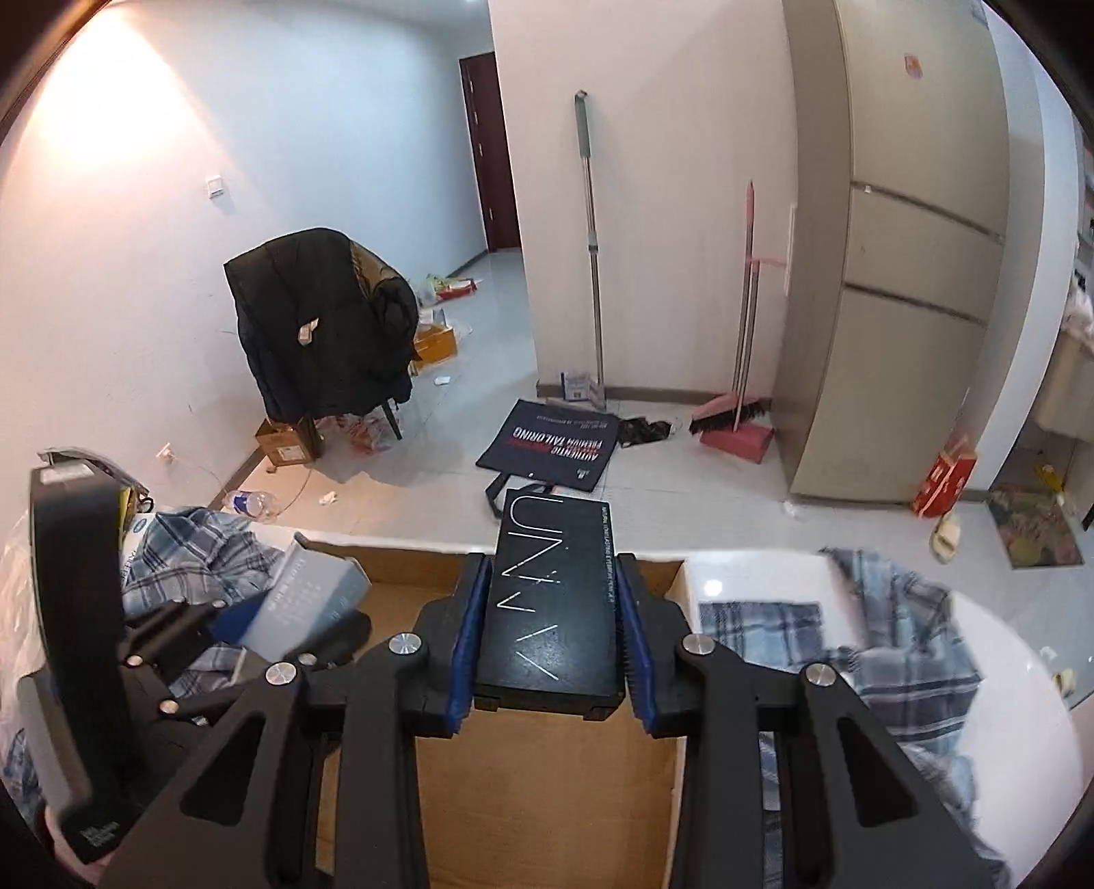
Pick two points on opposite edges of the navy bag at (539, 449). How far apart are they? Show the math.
Actual size ≈ 51.5 cm
Endpoints: (480, 467), (618, 427)
Apparent size = √((618 − 480)² + (467 − 427)²) = 144 px
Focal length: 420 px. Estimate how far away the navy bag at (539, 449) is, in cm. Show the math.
Depth = focal length × actual size / apparent size = 420 × 51.5 / 144 = 150.2 cm
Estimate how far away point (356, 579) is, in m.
0.176
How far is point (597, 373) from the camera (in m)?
1.563
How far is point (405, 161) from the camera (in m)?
2.391
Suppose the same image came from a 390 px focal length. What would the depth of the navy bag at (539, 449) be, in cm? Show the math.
Depth = focal length × actual size / apparent size = 390 × 51.5 / 144 = 139.5 cm
